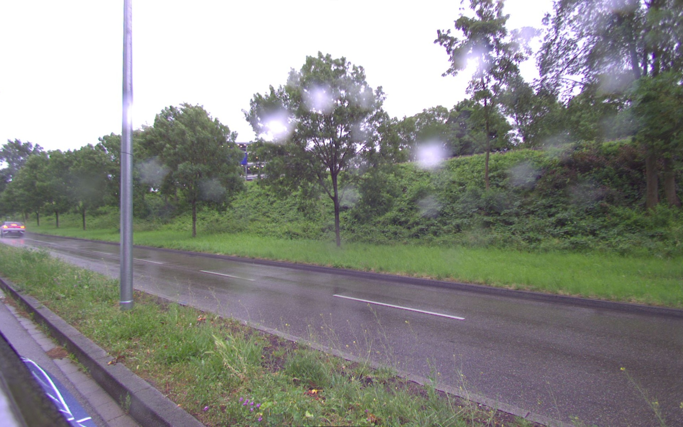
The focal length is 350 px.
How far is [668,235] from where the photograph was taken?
12643 millimetres

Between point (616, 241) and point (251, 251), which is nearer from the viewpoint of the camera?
point (616, 241)

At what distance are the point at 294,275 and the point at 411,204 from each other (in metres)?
11.2

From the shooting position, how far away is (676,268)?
366 inches

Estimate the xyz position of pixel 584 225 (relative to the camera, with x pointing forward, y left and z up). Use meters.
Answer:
(14.46, -10.12, -0.54)

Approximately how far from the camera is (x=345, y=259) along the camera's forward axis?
12897mm

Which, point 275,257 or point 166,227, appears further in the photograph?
point 166,227

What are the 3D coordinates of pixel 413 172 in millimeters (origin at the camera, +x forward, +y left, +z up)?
(26751, -5820, 2899)

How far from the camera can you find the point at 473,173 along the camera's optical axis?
2313 centimetres

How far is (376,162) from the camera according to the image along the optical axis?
15.1m

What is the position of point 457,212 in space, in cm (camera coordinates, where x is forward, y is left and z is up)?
(1996, -680, 0)

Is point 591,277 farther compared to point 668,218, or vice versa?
point 668,218

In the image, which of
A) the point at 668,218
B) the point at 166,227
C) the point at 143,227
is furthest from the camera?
the point at 143,227

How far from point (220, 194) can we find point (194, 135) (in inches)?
191

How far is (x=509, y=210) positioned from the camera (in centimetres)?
1731

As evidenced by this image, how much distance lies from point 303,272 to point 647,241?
12.4 meters

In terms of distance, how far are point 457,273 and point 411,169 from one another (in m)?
18.6

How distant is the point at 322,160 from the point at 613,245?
11383 mm

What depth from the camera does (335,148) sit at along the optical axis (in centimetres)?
1736

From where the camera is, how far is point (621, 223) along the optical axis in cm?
1379

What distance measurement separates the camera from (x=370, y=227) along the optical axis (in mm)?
21576

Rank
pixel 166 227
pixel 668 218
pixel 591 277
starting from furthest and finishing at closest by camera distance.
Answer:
pixel 166 227, pixel 668 218, pixel 591 277

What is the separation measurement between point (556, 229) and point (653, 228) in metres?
3.14
